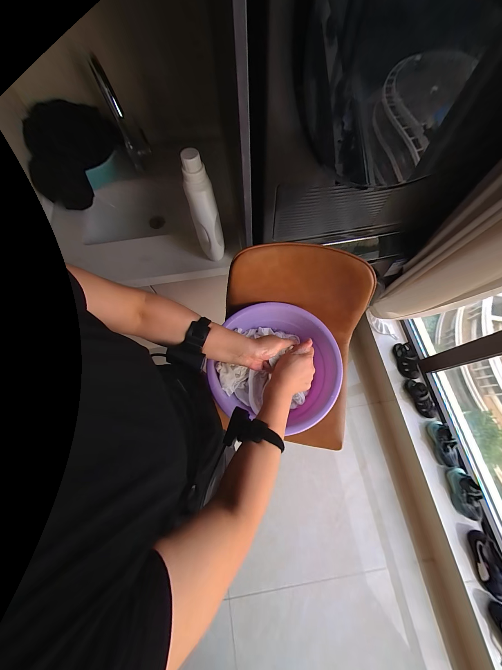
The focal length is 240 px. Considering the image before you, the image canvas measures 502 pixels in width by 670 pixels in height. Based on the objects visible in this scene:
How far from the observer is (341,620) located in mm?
1073

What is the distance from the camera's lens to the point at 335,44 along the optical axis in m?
1.07

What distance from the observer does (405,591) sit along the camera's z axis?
1.08m

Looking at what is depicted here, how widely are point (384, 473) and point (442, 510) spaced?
256 mm

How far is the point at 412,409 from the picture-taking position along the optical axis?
1220 mm

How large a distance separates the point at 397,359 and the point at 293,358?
3.537ft

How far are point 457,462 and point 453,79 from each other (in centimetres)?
155.7

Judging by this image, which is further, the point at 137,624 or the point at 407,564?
the point at 407,564

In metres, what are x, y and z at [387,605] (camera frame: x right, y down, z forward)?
(0.620, 1.225, 1.069)

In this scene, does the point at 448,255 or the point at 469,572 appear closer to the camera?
the point at 448,255

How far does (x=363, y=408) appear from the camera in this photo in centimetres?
136.7

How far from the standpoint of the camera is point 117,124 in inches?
29.69

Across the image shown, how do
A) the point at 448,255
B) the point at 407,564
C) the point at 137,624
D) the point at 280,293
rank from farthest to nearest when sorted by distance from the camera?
the point at 407,564 → the point at 448,255 → the point at 280,293 → the point at 137,624

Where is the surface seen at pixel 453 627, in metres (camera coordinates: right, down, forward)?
(0.908, 1.306, 1.053)

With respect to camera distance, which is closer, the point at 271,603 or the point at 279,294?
the point at 279,294

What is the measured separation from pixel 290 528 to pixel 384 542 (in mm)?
474

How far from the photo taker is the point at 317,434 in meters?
0.63

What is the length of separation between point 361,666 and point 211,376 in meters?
1.52

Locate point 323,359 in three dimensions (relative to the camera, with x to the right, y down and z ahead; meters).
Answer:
(0.187, 0.064, 0.608)

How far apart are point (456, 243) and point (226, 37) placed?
2.481 ft

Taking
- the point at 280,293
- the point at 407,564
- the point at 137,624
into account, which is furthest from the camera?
the point at 407,564

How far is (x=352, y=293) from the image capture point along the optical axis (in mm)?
521

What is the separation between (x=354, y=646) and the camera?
3.420 ft
